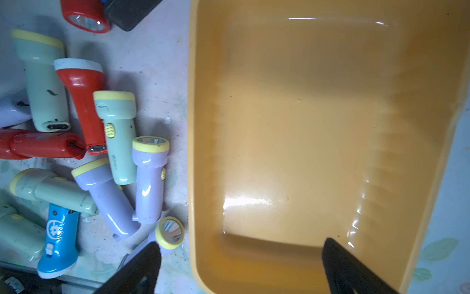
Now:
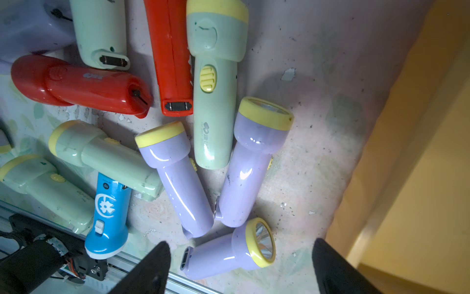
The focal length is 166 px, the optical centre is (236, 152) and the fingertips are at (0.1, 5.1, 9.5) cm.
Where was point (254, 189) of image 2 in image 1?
[155, 193]
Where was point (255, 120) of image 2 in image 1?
[141, 150]
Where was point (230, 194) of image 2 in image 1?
[140, 199]
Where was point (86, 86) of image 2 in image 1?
[38, 144]
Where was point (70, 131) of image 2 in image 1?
[27, 175]
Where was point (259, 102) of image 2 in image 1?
[148, 139]
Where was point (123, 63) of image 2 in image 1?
[64, 127]
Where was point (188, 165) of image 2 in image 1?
[113, 186]
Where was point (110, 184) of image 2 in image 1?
[58, 210]
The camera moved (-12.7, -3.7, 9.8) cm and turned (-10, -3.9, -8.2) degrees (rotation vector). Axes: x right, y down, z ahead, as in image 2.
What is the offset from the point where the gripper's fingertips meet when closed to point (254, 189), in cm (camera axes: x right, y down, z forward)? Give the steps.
Match in image 1: (155, 193)
Lens distortion: small
Without the rotation = (155, 193) rotated by (10, 3.9, 8.2) degrees = (167, 152)
Disparity in x = 167 - 254 = -87 px
Pixels from centre = 167 - 236 = -69 px
Depth = (focal length * move right - pixels from centre * move ahead) / disparity = (166 * (-12.7) - (-69) * 9.8) / (-87) = (-2108.2 - (-676.2)) / (-87) = -1432 / (-87) = 16.5 cm
Right of the camera: about 1.7 cm
Down from the camera: about 3.4 cm
Offset = (right, down, depth) - fingertips = (1.7, 3.4, 16.5) - (0.1, 5.1, 9.5) = (1.6, -1.7, 7.0) cm
Between the fingers? no
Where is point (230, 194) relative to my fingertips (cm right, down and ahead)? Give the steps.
Match in image 1: (140, 199)
Lens distortion: small
Without the rotation = (140, 199) rotated by (10, 3.9, 8.2) degrees = (153, 156)
Disparity in x = 153 - 230 = -77 px
Pixels from centre = 153 - 236 = -83 px
Depth = (focal length * move right - pixels from centre * move ahead) / disparity = (166 * (-12.7) - (-83) * 9.8) / (-77) = (-2108.2 - (-813.4)) / (-77) = -1294.8 / (-77) = 16.8 cm
Right of the camera: about -0.6 cm
Down from the camera: about 4.0 cm
Offset = (right, down, depth) - fingertips = (-0.6, 4.0, 16.8) - (0.1, 5.1, 9.5) = (-0.7, -1.1, 7.3) cm
Between the fingers? no
